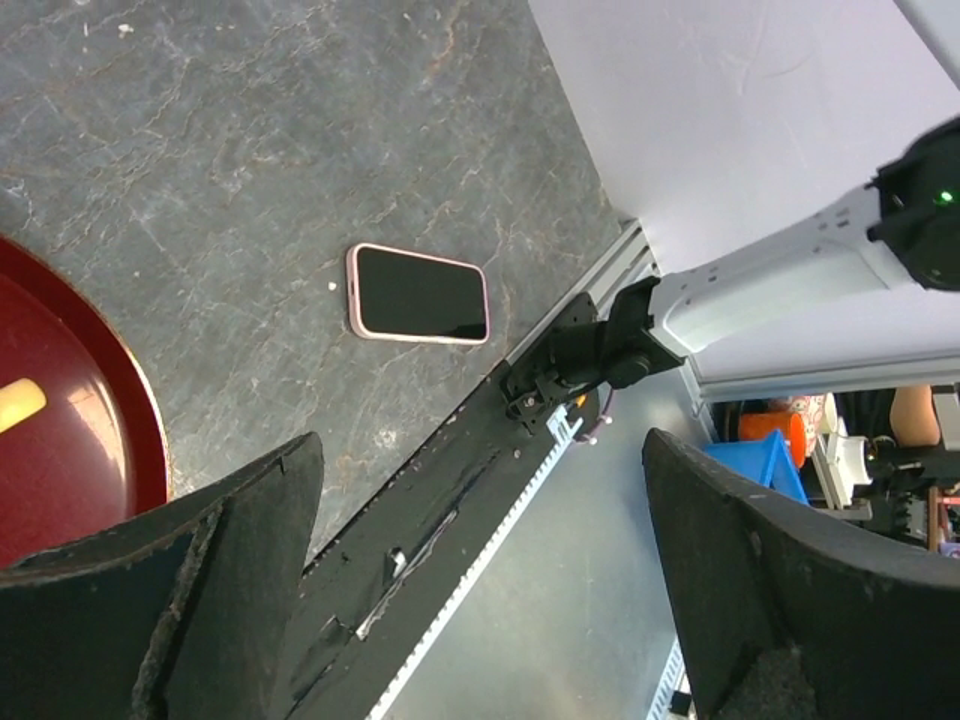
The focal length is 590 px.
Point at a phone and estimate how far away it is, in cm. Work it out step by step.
Location: (408, 296)
Endpoints: (414, 341), (421, 255)
Size in pixels = √((421 − 414)² + (341 − 255)²) = 86 px
Real size ≈ 7.7 cm
Distance = focal length × real size ÷ size in pixels = 590 × 7.7 ÷ 86 = 52.8 cm
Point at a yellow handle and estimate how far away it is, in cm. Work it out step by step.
Location: (21, 398)
Endpoints: (7, 386), (25, 419)
Size in pixels = √((25 − 7)² + (419 − 386)²) = 38 px
Real size ≈ 1.4 cm
Distance = focal length × real size ÷ size in pixels = 590 × 1.4 ÷ 38 = 21.7 cm
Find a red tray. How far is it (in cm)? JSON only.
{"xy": [84, 464], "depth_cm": 31.4}
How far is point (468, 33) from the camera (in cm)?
61.6
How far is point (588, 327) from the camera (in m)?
0.602
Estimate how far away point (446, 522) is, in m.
0.499
